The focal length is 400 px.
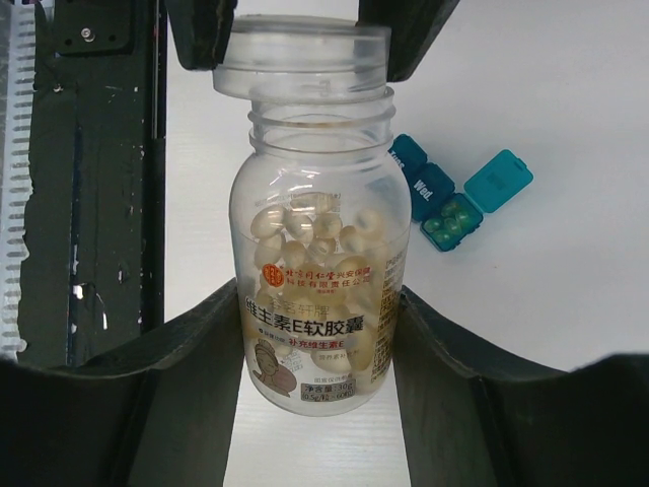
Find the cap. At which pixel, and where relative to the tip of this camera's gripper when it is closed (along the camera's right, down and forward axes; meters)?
[309,57], offset (0.000, -0.055, -0.070)

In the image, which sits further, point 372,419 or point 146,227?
point 146,227

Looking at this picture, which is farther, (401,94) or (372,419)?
(401,94)

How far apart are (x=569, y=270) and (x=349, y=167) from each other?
0.26 meters

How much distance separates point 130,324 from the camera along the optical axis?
315 mm

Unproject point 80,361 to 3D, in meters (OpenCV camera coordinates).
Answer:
(-0.197, 0.095, 0.316)

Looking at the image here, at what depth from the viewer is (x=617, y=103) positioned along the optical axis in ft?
0.98

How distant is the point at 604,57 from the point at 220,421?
36.6 centimetres

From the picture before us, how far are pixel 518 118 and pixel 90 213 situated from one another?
0.35 meters

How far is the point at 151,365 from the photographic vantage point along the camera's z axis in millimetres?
71

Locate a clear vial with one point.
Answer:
(316, 304)

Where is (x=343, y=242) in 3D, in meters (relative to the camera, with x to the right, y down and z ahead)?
(0.004, 0.000, 0.096)

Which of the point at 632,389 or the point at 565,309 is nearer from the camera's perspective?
the point at 632,389

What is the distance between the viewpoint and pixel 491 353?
8.1cm

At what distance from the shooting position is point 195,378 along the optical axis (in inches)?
3.53

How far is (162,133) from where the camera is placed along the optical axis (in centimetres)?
33.5

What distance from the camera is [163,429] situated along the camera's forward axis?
7.3 centimetres

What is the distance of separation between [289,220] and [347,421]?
24.0 centimetres

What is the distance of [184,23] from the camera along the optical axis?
0.229ft
